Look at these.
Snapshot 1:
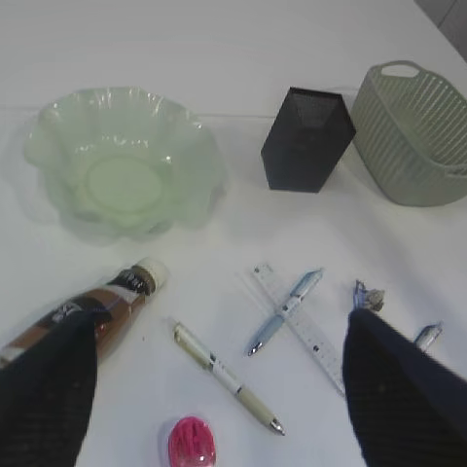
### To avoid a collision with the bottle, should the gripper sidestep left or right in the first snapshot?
right

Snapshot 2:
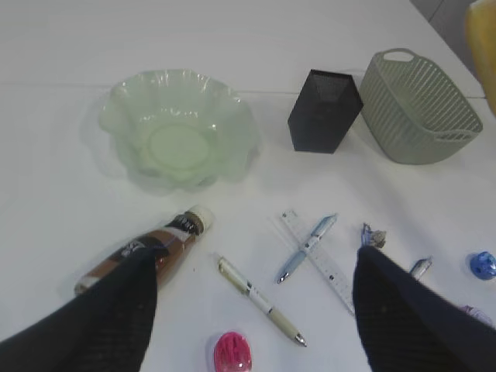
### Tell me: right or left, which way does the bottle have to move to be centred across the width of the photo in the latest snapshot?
right

